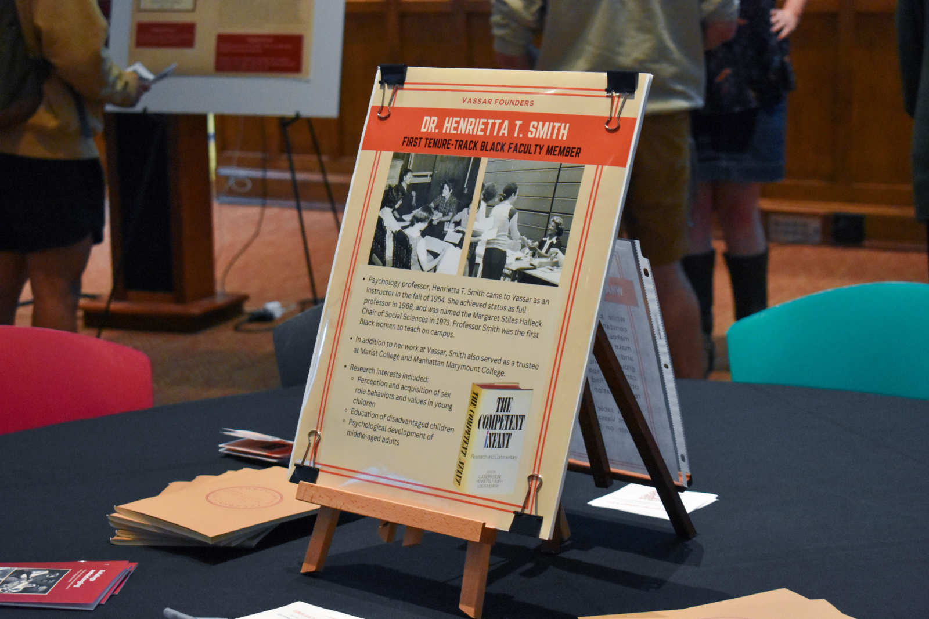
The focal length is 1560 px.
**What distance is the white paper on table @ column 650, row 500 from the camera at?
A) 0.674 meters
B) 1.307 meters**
B)

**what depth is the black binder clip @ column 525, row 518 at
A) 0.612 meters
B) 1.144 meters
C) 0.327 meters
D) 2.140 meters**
B)

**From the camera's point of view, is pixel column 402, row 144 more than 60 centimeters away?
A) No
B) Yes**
B)

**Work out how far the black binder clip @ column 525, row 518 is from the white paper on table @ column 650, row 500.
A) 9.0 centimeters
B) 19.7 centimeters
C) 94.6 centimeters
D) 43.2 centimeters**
B)

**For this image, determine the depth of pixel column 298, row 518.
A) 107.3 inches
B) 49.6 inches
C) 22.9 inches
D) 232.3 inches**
B)

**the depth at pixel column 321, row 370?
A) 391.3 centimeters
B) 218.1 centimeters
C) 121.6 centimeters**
C)

